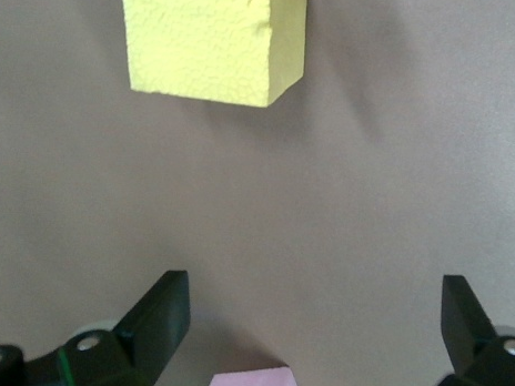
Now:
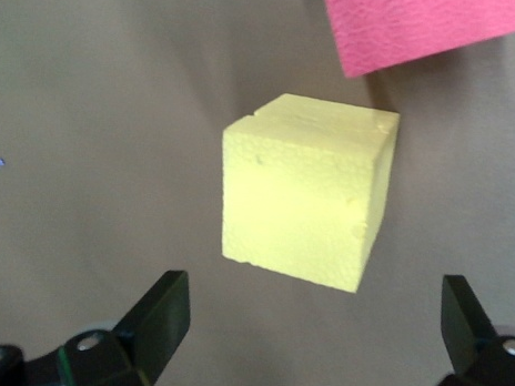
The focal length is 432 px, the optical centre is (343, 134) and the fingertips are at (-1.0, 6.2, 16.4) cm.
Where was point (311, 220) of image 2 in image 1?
[215, 30]
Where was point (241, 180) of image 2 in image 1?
out of view
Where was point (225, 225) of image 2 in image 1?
[131, 52]
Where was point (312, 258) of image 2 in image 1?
[220, 76]
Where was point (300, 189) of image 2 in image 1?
out of view
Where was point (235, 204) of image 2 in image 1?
[138, 26]
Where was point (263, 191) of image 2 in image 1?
[164, 4]
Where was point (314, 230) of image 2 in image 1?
[220, 41]
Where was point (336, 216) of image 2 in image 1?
[239, 21]
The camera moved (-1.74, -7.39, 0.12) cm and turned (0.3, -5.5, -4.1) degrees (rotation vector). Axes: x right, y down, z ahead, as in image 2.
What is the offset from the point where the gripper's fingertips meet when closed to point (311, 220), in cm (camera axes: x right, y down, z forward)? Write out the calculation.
Match in image 1: (215, 30)
Lens distortion: small
Without the rotation = (215, 30) rotated by (-0.3, 5.5, 4.1) degrees = (267, 27)
Disparity in y = 27 - 220 = -193 px
Pixels from centre = 27 - 134 = -107 px
Depth = (focal length * move down - pixels from centre * move ahead) / disparity = (432 * (-7.39) - (-107) * 0.12) / (-193) = (-3192.48 - (-12.84)) / (-193) = -3179.64 / (-193) = 16.5 cm
Right of the camera = (x - centre x) * depth / focal length = (311 - 343) * 16.5 / 432 = -1.2 cm
Down from the camera = (y - centre y) * depth / focal length = (220 - 134) * 16.5 / 432 = 3.3 cm
Offset = (right, down, depth) - fingertips = (-1.2, 3.3, 16.5) - (-1.0, 6.2, 16.4) = (-0.2, -2.9, 0.1) cm
Between the fingers? no
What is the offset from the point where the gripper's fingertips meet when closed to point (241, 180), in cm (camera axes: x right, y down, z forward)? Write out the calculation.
Match in image 1: out of view, so can't triangulate
Depth ≈ 16.7 cm
Right of the camera = (x - centre x) * depth / focal length = (241 - 343) * 16.7 / 432 = -3.9 cm
Down from the camera = (y - centre y) * depth / focal length = (180 - 134) * 16.7 / 432 = 1.8 cm
Offset = (right, down, depth) - fingertips = (-3.9, 1.8, 16.7) - (-1.0, 6.2, 16.4) = (-2.9, -4.4, 0.3) cm
Between the fingers? no
